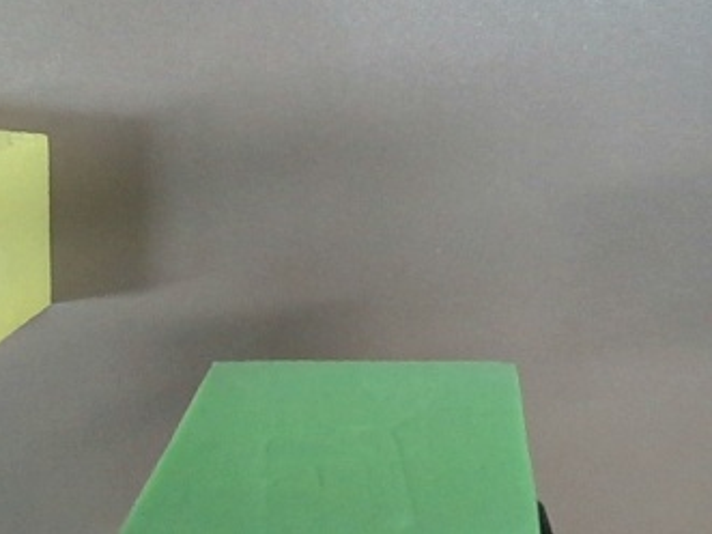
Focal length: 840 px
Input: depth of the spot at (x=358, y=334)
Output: about 305 mm
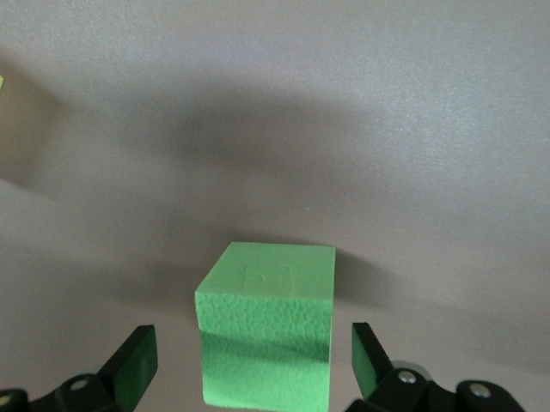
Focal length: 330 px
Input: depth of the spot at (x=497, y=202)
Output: about 168 mm
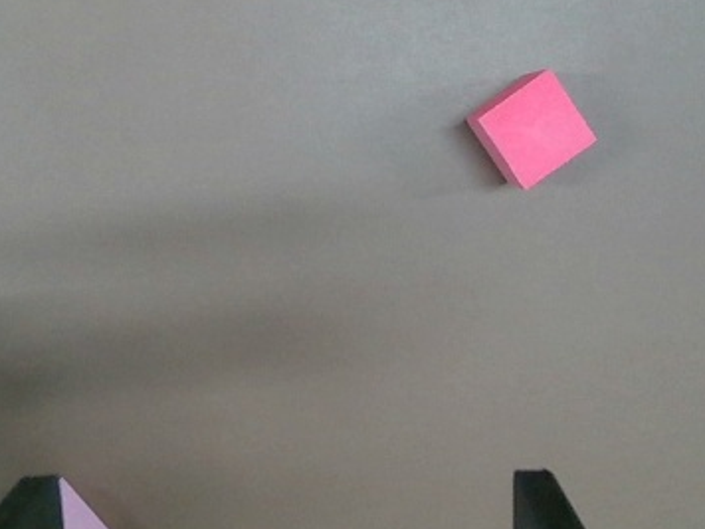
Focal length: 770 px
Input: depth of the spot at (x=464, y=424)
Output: about 613 mm
